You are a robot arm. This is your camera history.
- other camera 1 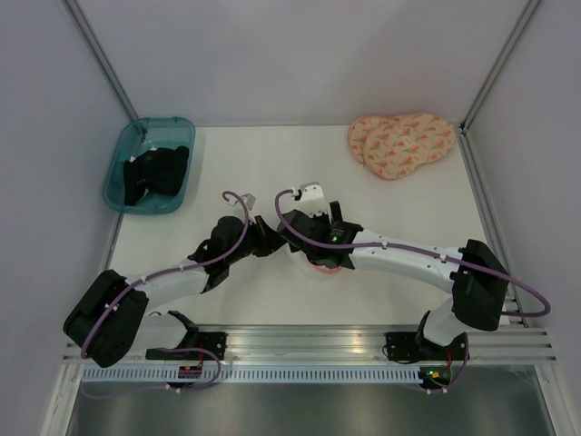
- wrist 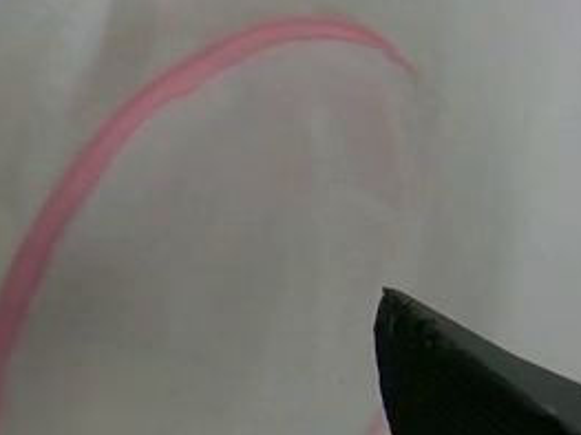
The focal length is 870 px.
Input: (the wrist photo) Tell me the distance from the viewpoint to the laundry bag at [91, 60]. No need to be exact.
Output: Depth: 27 cm.
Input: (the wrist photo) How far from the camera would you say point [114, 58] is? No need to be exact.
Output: Somewhere near 27 cm.
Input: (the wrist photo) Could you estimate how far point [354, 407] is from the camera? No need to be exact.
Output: It's roughly 30 cm from the lens.
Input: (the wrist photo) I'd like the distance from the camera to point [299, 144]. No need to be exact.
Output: 29 cm from the camera.
